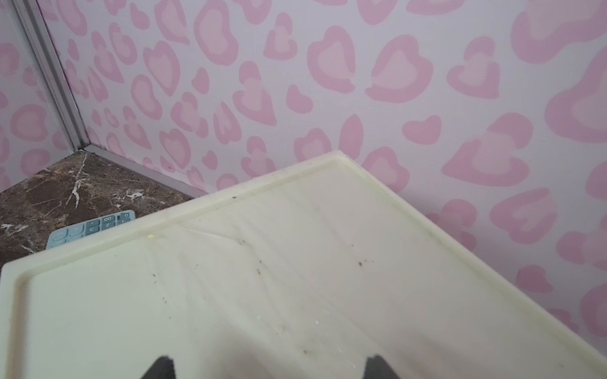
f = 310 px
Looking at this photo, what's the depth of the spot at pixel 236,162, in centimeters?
49.1
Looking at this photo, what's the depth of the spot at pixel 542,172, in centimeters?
32.5
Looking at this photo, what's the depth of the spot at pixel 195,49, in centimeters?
42.0
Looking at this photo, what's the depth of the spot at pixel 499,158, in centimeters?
33.4
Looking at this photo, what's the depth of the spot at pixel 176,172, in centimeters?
57.0
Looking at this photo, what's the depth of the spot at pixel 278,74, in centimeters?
38.9
